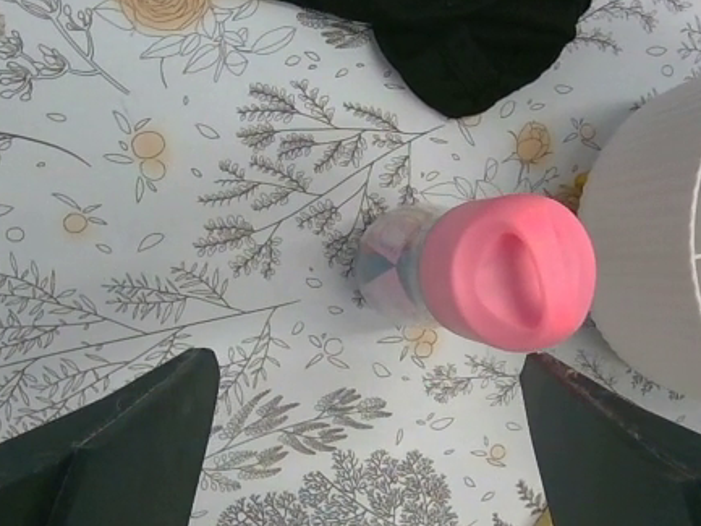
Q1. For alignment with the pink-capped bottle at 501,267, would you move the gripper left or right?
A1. Going by the photo, right.

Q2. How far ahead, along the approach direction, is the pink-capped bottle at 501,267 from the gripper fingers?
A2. The pink-capped bottle at 501,267: 0.025m.

